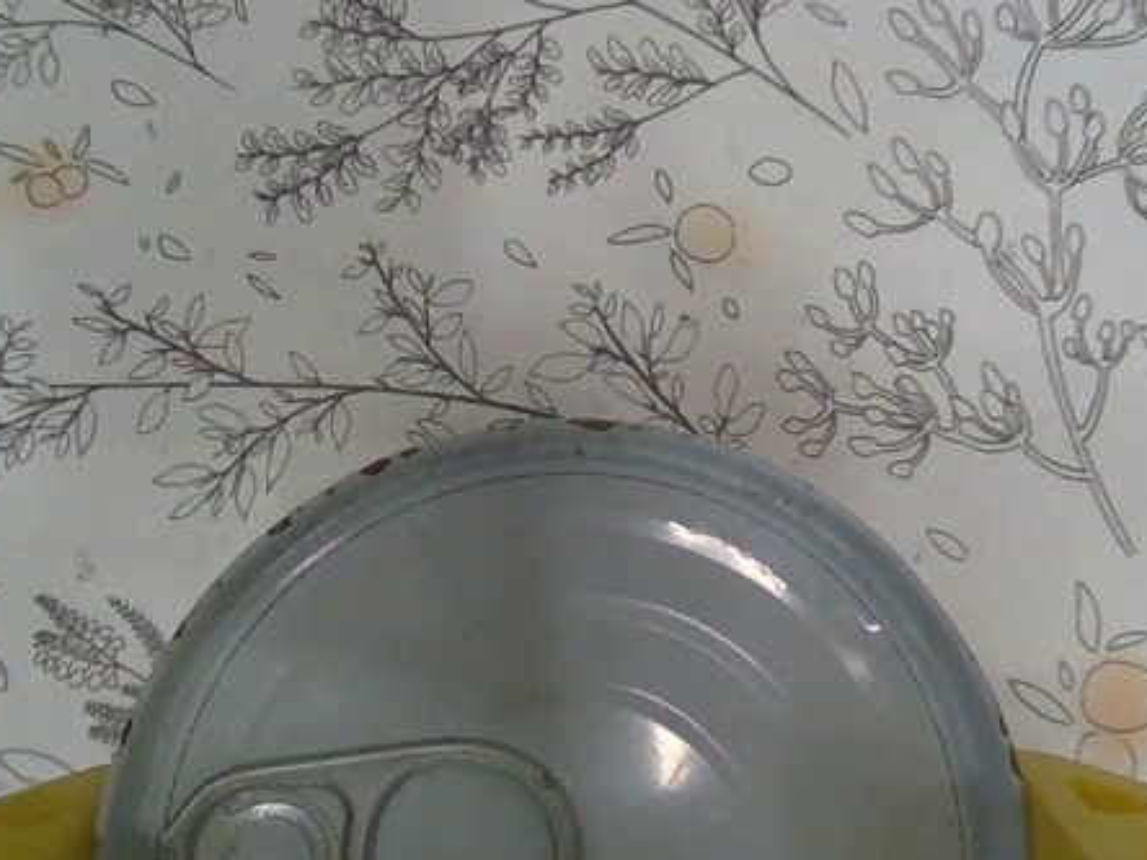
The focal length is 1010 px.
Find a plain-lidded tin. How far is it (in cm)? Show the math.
Pixel: (572, 737)
Endpoints: (130, 738), (1006, 738)
Size in the image = 1006 - 130 = 876 px
Physical size: about 7.1 cm
Depth = focal length * physical size / size in the image = 1010 * 7.1 / 876 = 8.2 cm
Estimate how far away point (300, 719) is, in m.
0.081
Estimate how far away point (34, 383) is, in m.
0.144
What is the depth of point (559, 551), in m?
0.083
